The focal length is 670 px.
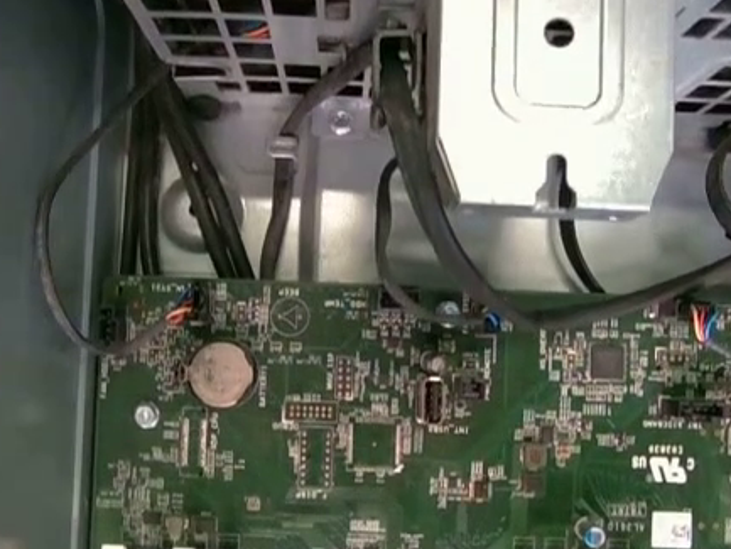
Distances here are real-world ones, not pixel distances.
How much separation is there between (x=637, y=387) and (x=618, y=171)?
103mm

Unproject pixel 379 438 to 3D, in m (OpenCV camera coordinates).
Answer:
(0.004, 0.052, 0.209)

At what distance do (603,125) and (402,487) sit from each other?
0.410 feet

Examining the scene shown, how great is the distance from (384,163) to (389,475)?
104mm

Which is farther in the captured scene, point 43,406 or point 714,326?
point 714,326

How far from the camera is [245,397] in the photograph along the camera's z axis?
208 millimetres

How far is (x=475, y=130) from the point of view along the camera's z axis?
137 millimetres

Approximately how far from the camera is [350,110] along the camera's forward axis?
23.0 centimetres

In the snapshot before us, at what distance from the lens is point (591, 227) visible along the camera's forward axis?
0.767ft

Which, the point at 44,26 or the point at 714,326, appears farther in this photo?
the point at 714,326

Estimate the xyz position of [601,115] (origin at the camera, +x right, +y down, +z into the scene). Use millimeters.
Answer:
(48, -32, 138)

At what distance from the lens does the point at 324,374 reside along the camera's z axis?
21.1cm

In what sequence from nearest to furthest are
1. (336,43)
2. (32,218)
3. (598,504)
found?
(32,218) < (336,43) < (598,504)

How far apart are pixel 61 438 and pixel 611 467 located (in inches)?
6.64

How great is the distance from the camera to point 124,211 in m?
0.226

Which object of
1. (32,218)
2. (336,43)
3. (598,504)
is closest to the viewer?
(32,218)

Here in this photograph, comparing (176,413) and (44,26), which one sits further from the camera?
(176,413)

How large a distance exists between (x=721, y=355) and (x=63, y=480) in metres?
0.208

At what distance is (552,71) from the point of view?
139 millimetres

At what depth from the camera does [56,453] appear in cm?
18.5

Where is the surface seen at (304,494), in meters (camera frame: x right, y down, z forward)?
(-0.019, 0.069, 0.207)

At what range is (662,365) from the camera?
0.708ft

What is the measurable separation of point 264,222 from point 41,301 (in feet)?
0.265
